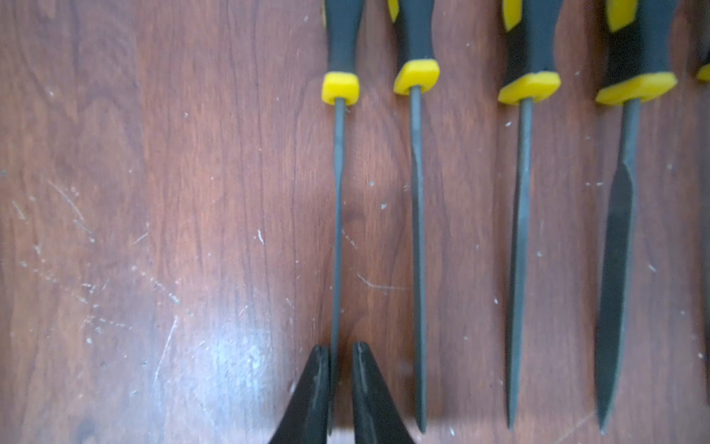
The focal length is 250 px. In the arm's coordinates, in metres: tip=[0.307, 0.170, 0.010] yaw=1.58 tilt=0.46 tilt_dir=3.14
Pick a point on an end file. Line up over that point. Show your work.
End file: pixel (338, 215)
Spot straight below the gripper: (344, 360)
Gap right in the picture ≈ -0.004 m
Gap up in the picture ≈ 0.052 m
Picture right, in the arm's axes = (cos(yaw), sin(yaw)) = (cos(1.58), sin(1.58)) = (-0.009, 1.000)
Picture up, in the arm's axes = (-sin(yaw), cos(yaw)) = (-1.000, -0.009)
Move = gap right × picture right + gap up × picture up = -0.004 × (-0.009, 1.000) + 0.052 × (-1.000, -0.009) = (-0.052, -0.004) m
New position = tip + move = (0.307, 0.170) + (-0.052, -0.004) = (0.255, 0.166) m
Length of the move = √((-0.052)² + (-0.004)²) = 0.052 m
Lined up before moving (within 0.02 m)? 0.052 ≥ 0.02, so no
